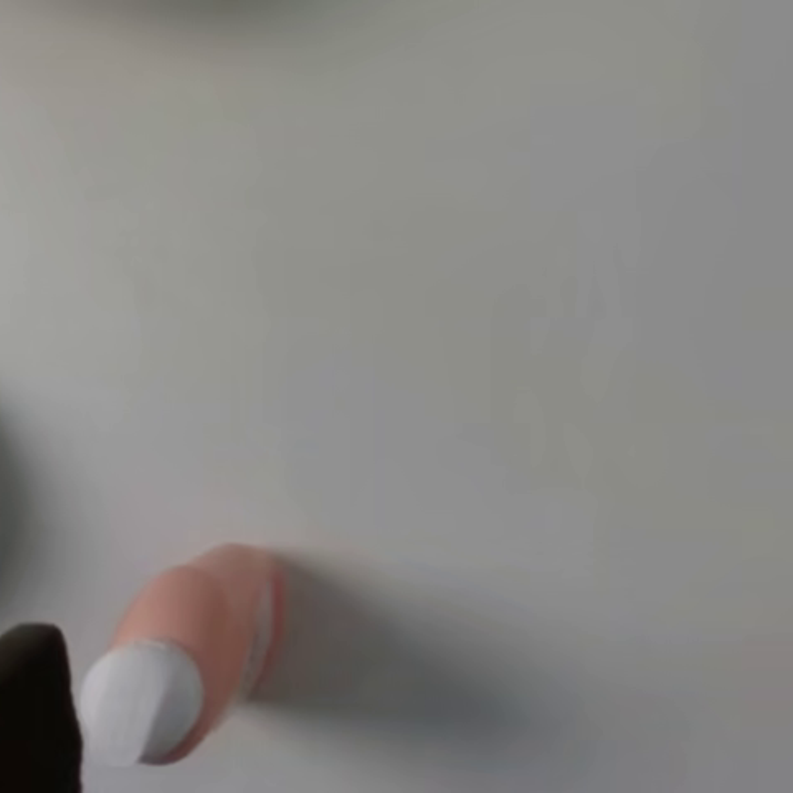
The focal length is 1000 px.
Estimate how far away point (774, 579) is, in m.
0.37
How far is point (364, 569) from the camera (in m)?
0.37
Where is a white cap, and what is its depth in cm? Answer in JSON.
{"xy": [144, 693], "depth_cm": 25.3}
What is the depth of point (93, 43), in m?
0.39
